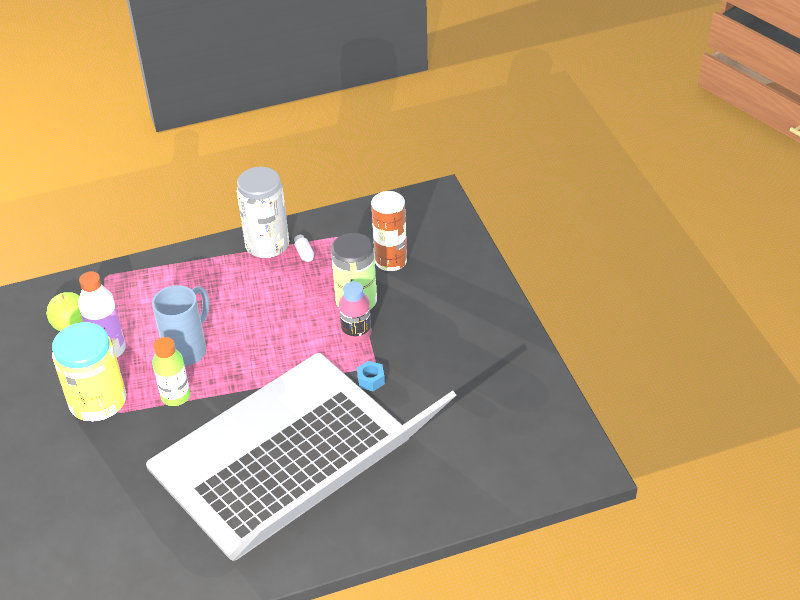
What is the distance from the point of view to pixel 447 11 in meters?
3.83

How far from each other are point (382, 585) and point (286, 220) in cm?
76.3

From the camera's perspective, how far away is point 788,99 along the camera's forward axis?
3.29 metres

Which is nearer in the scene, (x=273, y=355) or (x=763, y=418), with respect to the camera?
(x=273, y=355)

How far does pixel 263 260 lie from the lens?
215.8 cm

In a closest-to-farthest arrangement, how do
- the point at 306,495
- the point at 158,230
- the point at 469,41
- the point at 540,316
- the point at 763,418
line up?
1. the point at 306,495
2. the point at 763,418
3. the point at 540,316
4. the point at 158,230
5. the point at 469,41

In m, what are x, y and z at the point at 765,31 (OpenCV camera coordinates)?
(0.972, -0.714, 3.470)

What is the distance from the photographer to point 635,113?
3461mm

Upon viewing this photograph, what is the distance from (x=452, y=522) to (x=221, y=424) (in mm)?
373

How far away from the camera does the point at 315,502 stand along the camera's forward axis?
1788 millimetres

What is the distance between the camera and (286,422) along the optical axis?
6.231ft

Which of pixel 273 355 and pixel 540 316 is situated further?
pixel 540 316

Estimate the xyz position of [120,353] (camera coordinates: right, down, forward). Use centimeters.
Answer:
(-43.2, 8.3, 201.7)

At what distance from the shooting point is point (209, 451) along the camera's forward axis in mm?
1866

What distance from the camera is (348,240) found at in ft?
6.58

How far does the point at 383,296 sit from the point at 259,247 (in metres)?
0.22

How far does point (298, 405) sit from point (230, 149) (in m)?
1.61

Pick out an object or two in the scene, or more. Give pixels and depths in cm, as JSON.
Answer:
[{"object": "laptop", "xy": [279, 453], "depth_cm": 185.8}, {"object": "can", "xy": [354, 264], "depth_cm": 198.1}]
